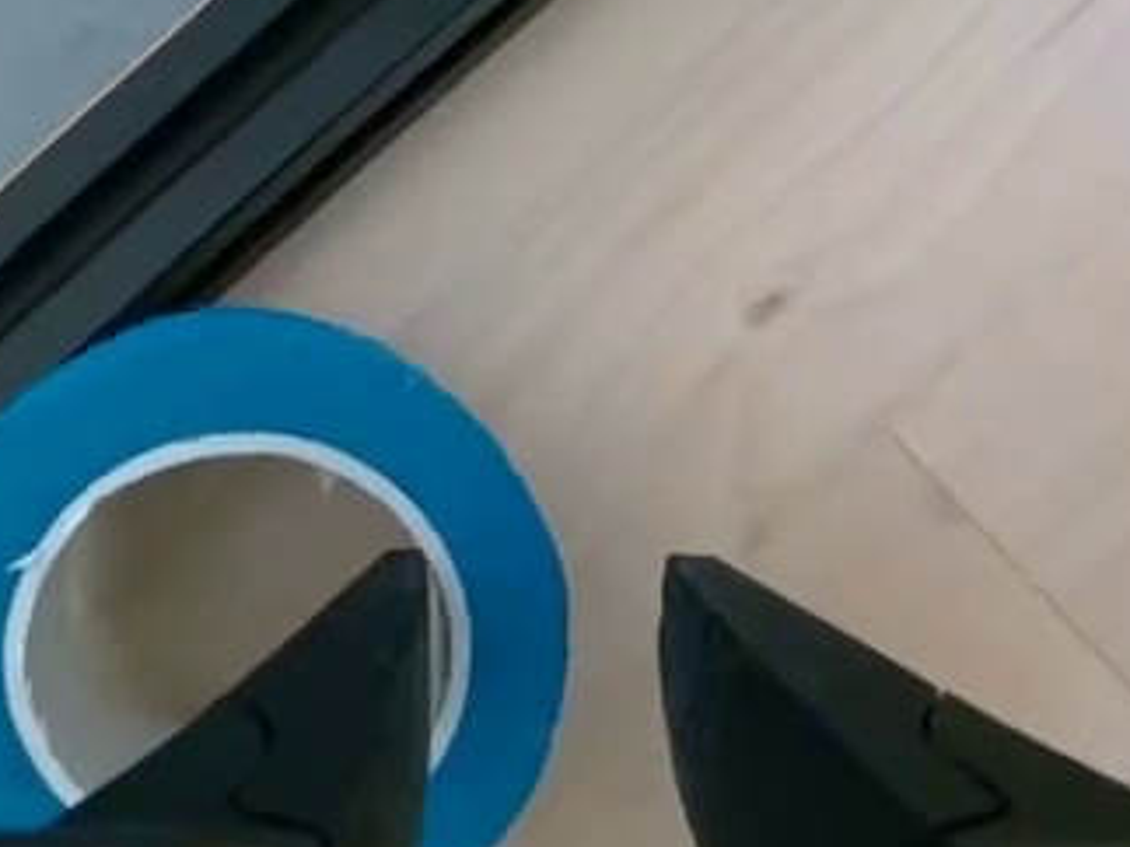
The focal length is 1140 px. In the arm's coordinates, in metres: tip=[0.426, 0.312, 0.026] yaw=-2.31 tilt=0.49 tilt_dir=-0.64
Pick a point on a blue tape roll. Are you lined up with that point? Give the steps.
Blue tape roll: at (222, 589)
Spot straight below the gripper: (537, 588)
Offset right in the image: about -0.035 m
Offset up in the image: about -0.001 m
Image right, in the arm's axes = (cos(yaw), sin(yaw)) = (cos(-2.31), sin(-2.31)) = (-0.674, -0.739)
Image up, in the arm's axes = (-sin(yaw), cos(yaw)) = (0.739, -0.674)
Move = offset right * image right + offset up * image up = -0.035 * (-0.674, -0.739) + (-0.001) * (0.739, -0.674) = (0.023, 0.027) m
Goal = tip + move = (0.426, 0.312) + (0.023, 0.027) = (0.449, 0.339) m
Length of the move = sqrt(0.023^2 + 0.027^2) = 0.035 m
Lined up (within 0.02 m)? 0.035 >= 0.02, so no
